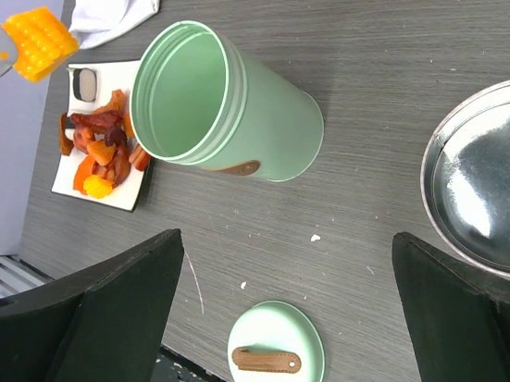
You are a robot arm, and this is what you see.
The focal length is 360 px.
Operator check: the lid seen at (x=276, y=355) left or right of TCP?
left

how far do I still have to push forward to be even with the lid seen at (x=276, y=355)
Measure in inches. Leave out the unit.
1.0

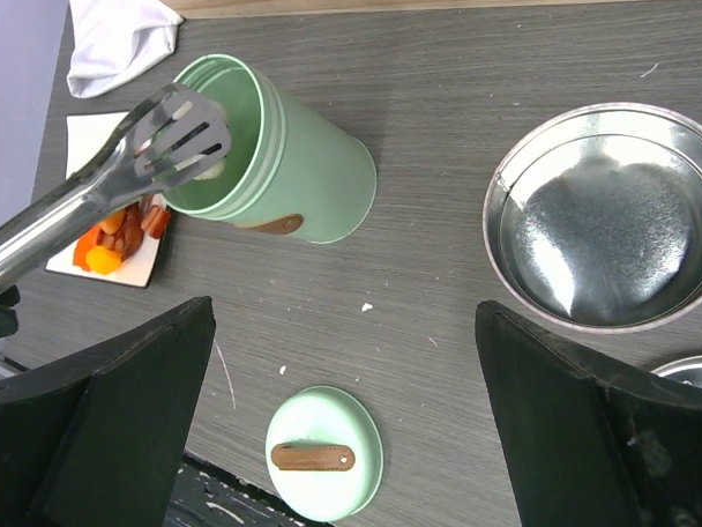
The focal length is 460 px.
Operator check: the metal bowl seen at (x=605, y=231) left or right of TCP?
right

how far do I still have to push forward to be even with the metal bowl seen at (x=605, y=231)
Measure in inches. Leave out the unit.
5.0

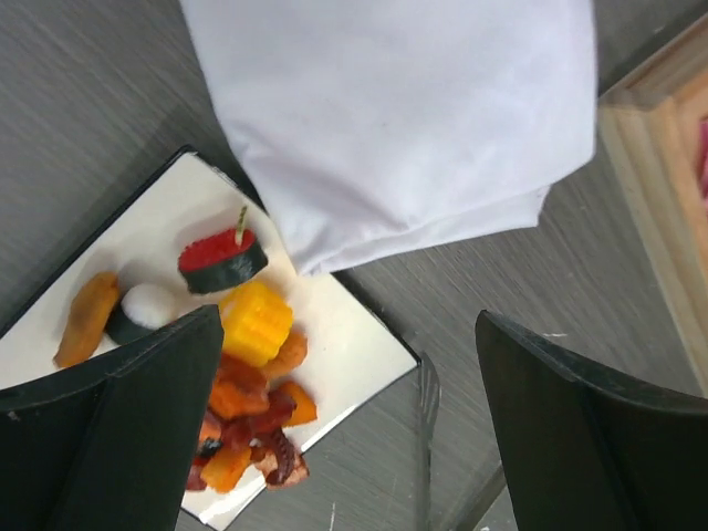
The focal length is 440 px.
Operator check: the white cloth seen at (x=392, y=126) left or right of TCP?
right

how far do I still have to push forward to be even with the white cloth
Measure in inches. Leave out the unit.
5.7

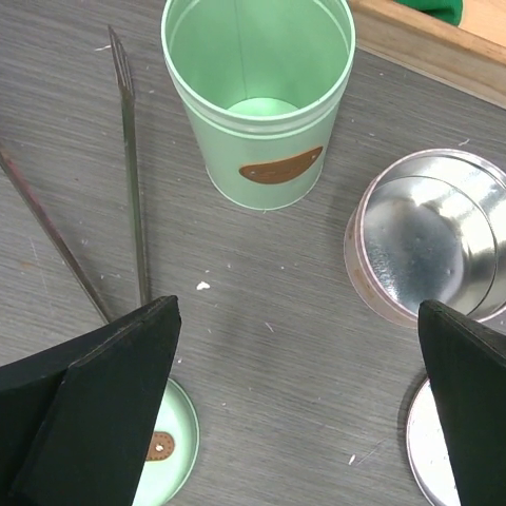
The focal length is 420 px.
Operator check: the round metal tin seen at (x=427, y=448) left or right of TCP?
right

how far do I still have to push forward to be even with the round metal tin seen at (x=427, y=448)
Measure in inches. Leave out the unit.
0.5

